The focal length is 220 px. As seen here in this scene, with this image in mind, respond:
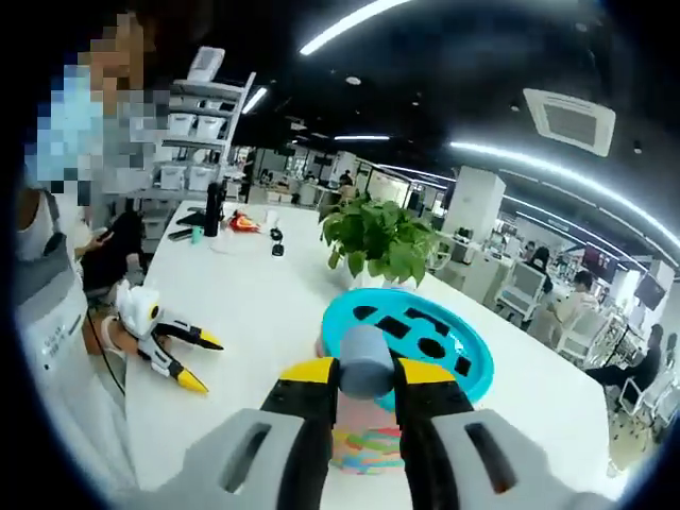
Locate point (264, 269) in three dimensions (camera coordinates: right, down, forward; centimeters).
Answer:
(-30.5, 3.2, 68.0)

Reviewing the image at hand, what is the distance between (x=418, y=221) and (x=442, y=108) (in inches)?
125.00

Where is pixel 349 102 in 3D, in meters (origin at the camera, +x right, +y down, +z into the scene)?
(-0.168, -2.920, 3.402)

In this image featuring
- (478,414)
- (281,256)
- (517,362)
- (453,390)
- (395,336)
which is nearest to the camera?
(478,414)

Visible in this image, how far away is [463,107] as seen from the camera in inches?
92.70

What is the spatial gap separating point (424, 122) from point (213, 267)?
410.7cm

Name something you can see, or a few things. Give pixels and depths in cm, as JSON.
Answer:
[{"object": "blue block", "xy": [366, 361], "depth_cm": 9.8}]

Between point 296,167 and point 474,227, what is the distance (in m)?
5.180

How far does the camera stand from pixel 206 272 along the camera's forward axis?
549mm

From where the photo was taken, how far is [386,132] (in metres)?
4.482

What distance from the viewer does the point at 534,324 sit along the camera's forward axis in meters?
2.075

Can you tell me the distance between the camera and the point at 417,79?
210.5cm

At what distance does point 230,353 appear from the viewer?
0.338 meters

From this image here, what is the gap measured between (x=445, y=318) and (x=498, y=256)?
3.352 metres

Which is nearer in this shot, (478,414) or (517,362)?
(478,414)

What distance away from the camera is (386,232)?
0.606 m

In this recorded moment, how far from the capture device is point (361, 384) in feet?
0.320

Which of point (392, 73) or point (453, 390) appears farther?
point (392, 73)
